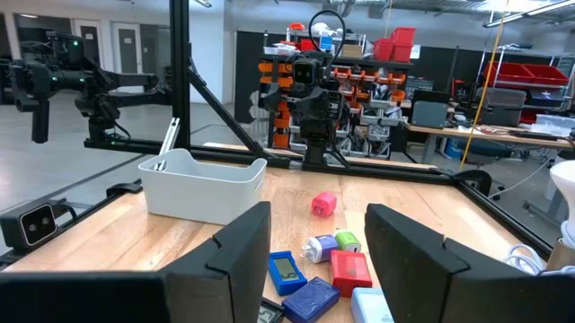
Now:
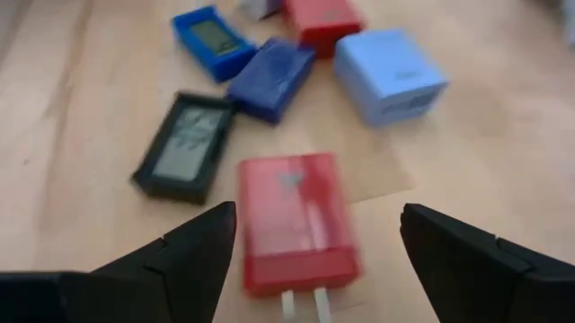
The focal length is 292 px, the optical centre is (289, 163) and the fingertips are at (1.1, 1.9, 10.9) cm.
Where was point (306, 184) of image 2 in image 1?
out of view
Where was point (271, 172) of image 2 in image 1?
out of view
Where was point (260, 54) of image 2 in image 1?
[307, 285]
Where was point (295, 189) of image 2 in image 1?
out of view
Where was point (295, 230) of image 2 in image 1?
out of view
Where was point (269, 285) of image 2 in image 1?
out of view
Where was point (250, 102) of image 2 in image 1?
[294, 311]
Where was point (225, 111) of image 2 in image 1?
[279, 313]
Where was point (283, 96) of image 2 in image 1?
[313, 313]
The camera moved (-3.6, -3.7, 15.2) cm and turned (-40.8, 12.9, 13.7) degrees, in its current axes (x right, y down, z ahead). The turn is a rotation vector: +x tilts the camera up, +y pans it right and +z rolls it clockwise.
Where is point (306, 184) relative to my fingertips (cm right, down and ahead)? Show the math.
In image 1: out of view, so can't triangulate
Estimated depth ~ 13.1 cm
Right of the camera = (x - centre x) * depth / focal length = (306 - 289) * 13.1 / 292 = 0.8 cm
Down from the camera = (y - centre y) * depth / focal length = (184 - 163) * 13.1 / 292 = 0.9 cm
From the fingertips = (right, down, depth) - fingertips = (0.8, 0.9, 13.1) - (1.1, 1.9, 10.9) = (-0.3, -1.0, 2.2) cm
Would the fingertips close on that exact spot? no
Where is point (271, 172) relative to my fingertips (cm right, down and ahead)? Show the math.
In image 1: out of view, so can't triangulate
Estimated depth ~ 13.3 cm
Right of the camera = (x - centre x) * depth / focal length = (271 - 289) * 13.3 / 292 = -0.8 cm
Down from the camera = (y - centre y) * depth / focal length = (172 - 163) * 13.3 / 292 = 0.4 cm
From the fingertips = (right, down, depth) - fingertips = (-0.8, 0.4, 13.3) - (1.1, 1.9, 10.9) = (-1.9, -1.5, 2.4) cm
Would the fingertips close on that exact spot? no
